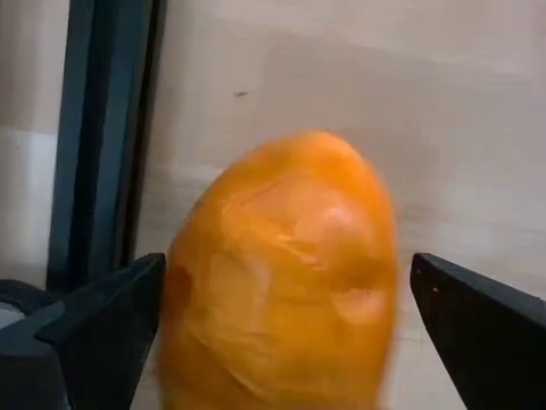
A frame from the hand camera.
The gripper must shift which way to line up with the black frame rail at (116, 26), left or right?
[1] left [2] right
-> 1
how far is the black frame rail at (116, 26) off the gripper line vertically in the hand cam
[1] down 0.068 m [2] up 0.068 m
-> 2
